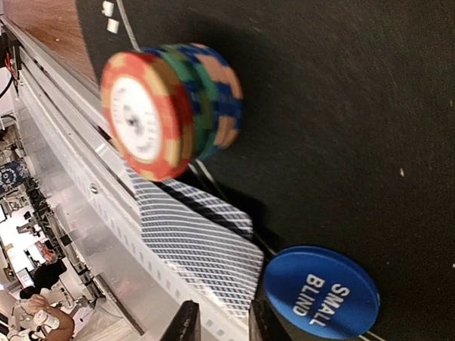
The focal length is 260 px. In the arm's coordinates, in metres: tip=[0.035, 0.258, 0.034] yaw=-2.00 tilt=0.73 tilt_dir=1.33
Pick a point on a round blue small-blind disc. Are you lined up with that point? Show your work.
Round blue small-blind disc: at (318, 288)
Spot straight below the gripper: (254, 281)
Gap right in the picture ≈ 0.027 m
Gap up in the picture ≈ 0.016 m (measured parallel to the ground, though from here the point appears below the landing spot)
Picture right, in the arm's axes = (cos(yaw), sin(yaw)) = (cos(-2.00), sin(-2.00)) = (-0.416, -0.909)
Picture up, in the arm's axes = (-sin(yaw), cos(yaw)) = (0.909, -0.416)
Move = gap right × picture right + gap up × picture up = 0.027 × (-0.416, -0.909) + 0.016 × (0.909, -0.416) = (0.003, -0.031) m
Goal = tip + move = (0.035, 0.258) + (0.003, -0.031) = (0.038, 0.227) m
Length of the move = √(0.003² + (-0.031)²) = 0.031 m
Lined up (within 0.02 m)? 0.031 ≥ 0.02, so no
